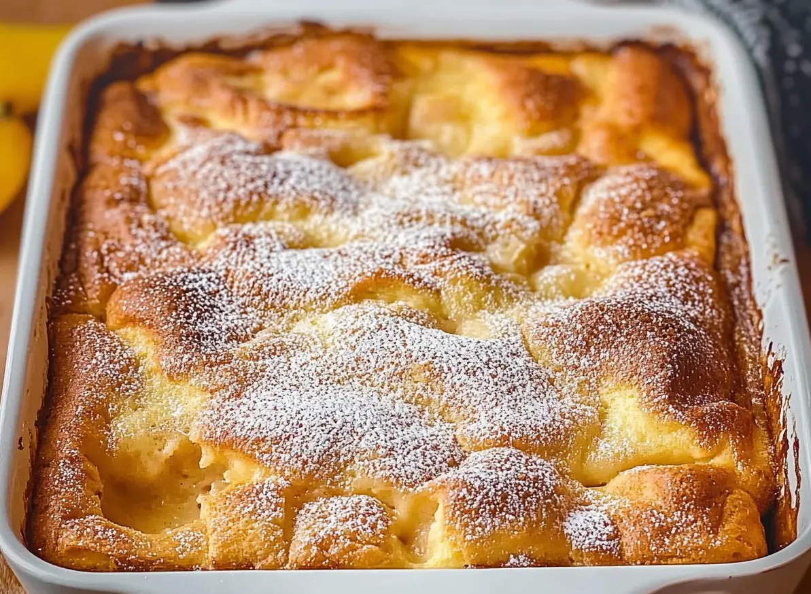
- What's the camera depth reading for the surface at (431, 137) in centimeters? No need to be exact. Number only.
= 52
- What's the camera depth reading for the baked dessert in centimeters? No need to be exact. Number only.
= 45
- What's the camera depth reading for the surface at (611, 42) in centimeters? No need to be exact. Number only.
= 55
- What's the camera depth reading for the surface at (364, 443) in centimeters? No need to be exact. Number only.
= 43
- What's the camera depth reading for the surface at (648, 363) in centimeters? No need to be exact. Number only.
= 45
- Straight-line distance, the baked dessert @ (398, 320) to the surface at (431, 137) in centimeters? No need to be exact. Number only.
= 9
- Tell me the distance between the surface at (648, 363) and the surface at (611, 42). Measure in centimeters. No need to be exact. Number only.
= 15
